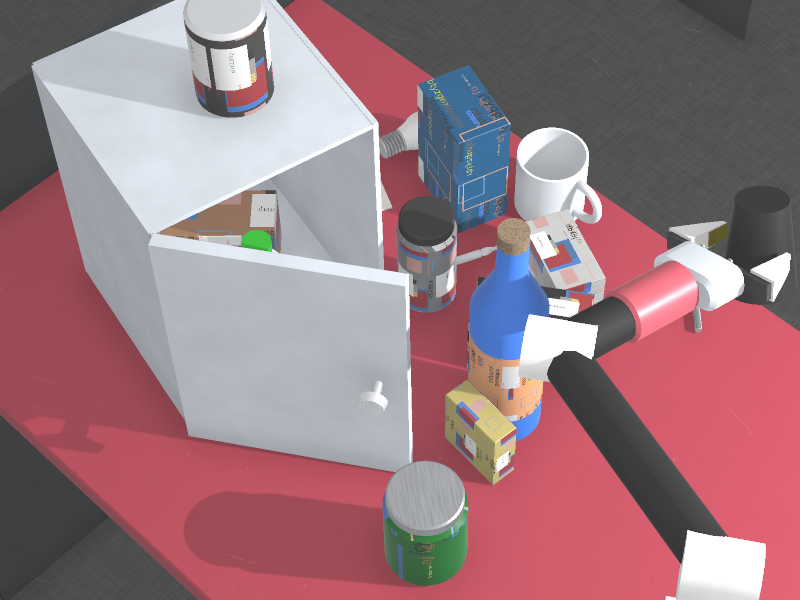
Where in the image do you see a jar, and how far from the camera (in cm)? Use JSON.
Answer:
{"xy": [428, 252], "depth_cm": 182.7}

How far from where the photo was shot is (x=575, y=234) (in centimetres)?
188.6

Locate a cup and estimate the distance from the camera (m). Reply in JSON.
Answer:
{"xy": [762, 236], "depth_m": 1.591}

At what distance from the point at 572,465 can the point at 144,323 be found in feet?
1.50

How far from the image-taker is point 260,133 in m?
1.65

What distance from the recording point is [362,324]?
62.99 inches

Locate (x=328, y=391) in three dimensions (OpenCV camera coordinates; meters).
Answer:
(-0.068, 0.088, 1.703)

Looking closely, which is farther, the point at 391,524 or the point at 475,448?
the point at 475,448

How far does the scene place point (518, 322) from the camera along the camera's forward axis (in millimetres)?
1663

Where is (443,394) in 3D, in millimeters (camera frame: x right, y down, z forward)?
(45, 99, 1857)

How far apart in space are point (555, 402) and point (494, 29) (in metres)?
1.46

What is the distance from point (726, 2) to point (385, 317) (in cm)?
173.6

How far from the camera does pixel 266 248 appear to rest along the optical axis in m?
1.75

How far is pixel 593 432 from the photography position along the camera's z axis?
56.65 inches

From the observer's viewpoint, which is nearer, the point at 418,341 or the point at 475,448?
the point at 475,448

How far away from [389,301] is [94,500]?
0.44 meters

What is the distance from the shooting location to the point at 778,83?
3.10 meters

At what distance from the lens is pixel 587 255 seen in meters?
1.87

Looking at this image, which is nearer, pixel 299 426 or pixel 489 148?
pixel 299 426
